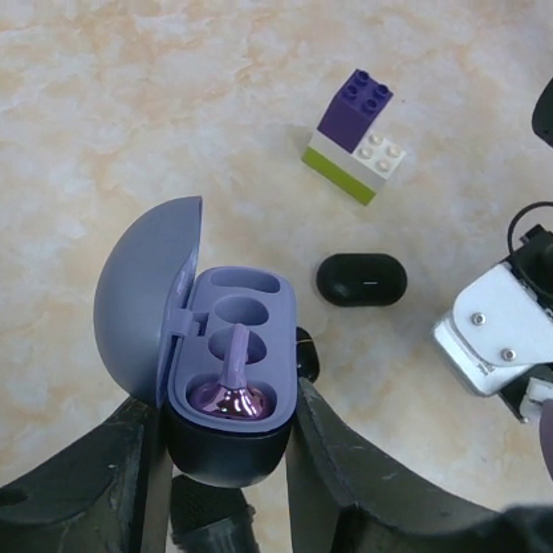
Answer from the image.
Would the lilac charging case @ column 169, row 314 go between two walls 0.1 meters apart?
yes
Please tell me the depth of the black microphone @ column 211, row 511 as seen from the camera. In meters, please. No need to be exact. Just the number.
0.32
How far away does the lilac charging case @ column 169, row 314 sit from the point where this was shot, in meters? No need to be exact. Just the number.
0.12
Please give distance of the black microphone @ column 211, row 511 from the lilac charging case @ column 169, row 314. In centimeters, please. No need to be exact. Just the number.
22
